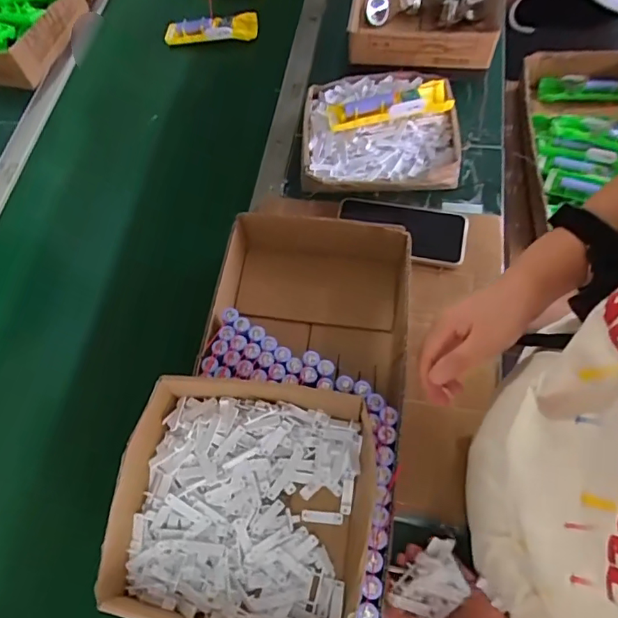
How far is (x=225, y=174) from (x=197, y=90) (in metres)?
0.245

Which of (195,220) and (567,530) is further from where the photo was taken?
(195,220)

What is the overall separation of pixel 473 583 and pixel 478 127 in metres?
0.611

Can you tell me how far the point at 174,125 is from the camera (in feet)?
3.620

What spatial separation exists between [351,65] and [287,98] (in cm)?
10.7

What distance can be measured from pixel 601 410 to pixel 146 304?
4.037 ft

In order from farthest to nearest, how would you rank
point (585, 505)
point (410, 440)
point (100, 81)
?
point (100, 81), point (410, 440), point (585, 505)

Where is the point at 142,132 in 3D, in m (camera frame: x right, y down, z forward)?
(-0.372, -0.391, 1.099)

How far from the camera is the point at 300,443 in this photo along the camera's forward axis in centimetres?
47.4

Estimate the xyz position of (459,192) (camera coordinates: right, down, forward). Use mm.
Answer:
(200, -157, 693)

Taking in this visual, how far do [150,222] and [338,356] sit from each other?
0.860 meters

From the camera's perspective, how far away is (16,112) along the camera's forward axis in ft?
2.904

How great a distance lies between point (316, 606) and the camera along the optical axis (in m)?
0.424

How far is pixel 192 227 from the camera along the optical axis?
133.5 centimetres

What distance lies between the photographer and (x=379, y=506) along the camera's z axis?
0.469 m

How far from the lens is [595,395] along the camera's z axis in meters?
0.302

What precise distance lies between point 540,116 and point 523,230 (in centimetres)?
26.3

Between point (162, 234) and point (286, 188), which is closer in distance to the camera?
point (286, 188)

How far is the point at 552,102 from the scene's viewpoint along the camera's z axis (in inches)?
39.30

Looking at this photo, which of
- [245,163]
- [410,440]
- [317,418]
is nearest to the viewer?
[317,418]

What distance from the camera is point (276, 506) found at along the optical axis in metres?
0.460

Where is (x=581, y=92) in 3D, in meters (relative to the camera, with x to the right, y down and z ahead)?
(0.512, -0.409, 0.997)
